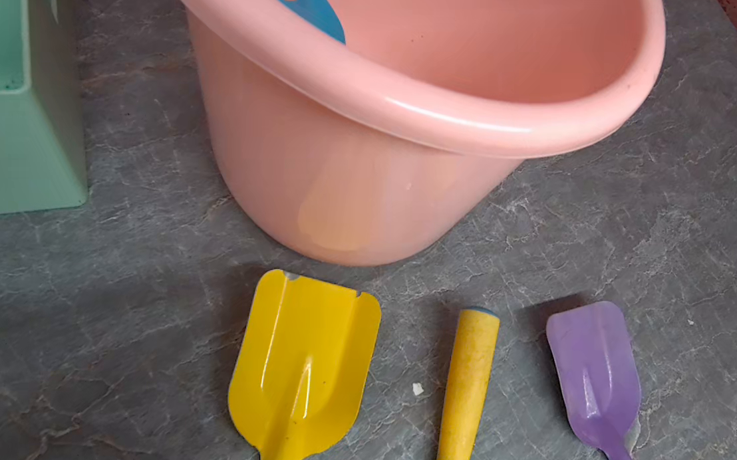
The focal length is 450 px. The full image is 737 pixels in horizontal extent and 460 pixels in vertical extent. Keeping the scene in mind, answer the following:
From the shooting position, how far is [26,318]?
0.25 metres

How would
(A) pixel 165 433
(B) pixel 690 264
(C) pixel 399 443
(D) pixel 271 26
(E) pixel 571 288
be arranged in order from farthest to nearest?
(B) pixel 690 264 → (E) pixel 571 288 → (C) pixel 399 443 → (A) pixel 165 433 → (D) pixel 271 26

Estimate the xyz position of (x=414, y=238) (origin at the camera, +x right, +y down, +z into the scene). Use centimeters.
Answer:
(2.6, 0.4, 24.4)

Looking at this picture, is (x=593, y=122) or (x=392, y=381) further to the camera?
(x=392, y=381)

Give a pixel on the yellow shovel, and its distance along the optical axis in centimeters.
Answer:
[304,363], 25.8 centimeters

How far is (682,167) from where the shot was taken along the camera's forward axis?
0.43m

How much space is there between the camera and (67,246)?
26.4cm

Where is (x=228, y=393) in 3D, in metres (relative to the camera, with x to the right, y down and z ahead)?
(-0.069, 0.078, 0.238)

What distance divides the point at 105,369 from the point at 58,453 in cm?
3.7

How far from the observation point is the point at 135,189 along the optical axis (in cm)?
28.6

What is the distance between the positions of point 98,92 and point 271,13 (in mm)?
234

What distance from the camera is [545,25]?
9.21 inches

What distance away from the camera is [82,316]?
25.2 centimetres

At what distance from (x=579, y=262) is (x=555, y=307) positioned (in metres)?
0.05

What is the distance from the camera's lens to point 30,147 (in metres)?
0.22

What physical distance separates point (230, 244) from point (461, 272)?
154 millimetres

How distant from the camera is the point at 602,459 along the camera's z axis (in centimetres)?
28.4

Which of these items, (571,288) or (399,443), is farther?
(571,288)
